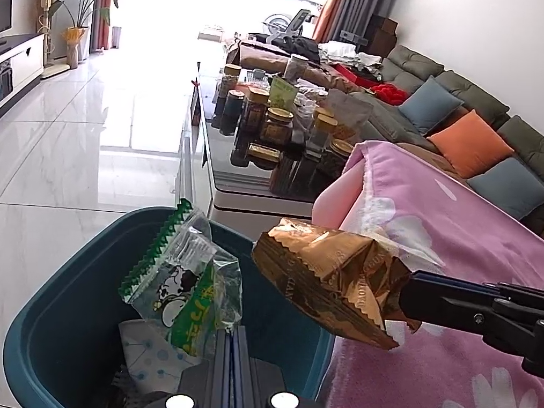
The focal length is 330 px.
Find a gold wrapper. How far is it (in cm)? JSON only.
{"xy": [332, 282], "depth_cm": 12.1}
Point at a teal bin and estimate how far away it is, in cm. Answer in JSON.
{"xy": [53, 331], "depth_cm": 19.0}
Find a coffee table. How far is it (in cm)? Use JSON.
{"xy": [220, 175], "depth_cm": 84.8}
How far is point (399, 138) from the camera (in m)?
1.57
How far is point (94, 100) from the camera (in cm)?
192.0
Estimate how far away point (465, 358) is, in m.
0.16
